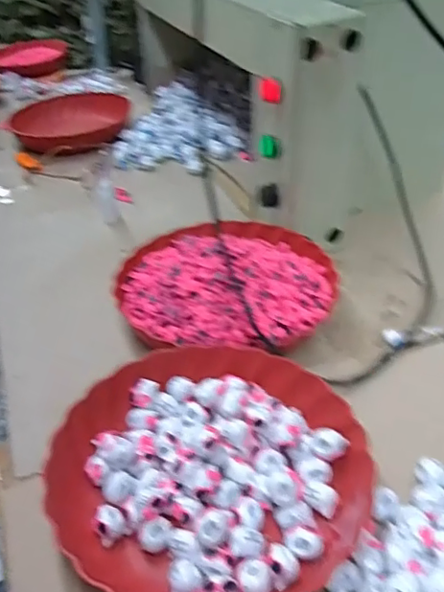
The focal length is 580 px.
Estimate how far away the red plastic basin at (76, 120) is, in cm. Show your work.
Edge pixels: (6, 127), (131, 109)
Physical span ≈ 25.3 cm
Apparent span = √((131 − 6)² + (127 − 109)²) = 126 px
Depth = focal length × physical span / apparent span = 580 × 25.3 / 126 = 116.5 cm
